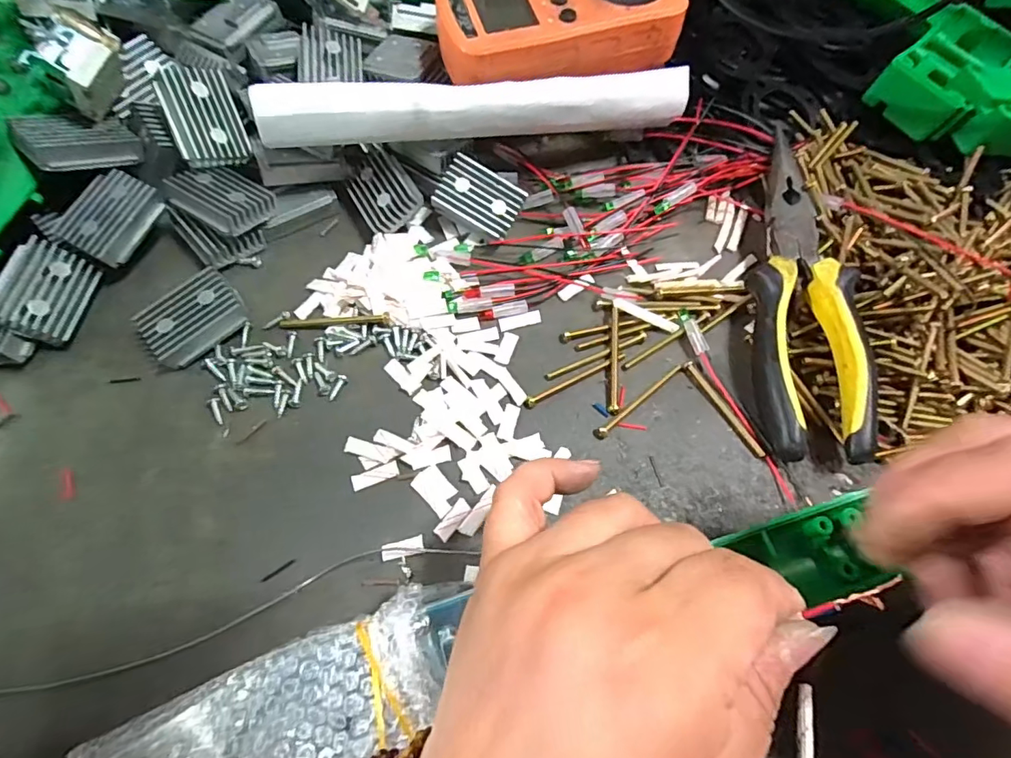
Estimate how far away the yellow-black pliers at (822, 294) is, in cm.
25.9
